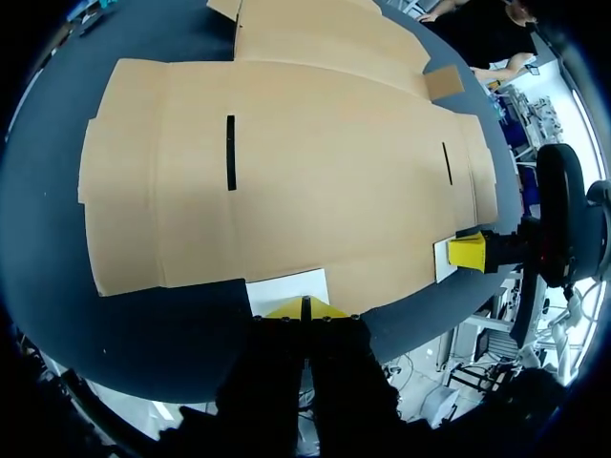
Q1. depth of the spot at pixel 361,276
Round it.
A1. ~12 cm.

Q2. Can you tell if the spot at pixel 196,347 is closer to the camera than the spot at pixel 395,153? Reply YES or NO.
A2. YES.

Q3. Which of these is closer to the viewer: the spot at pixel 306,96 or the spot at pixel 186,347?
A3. The spot at pixel 186,347.

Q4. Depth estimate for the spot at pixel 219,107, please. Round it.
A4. ~10 cm.

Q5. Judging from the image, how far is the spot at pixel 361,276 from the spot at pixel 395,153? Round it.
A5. ~10 cm.

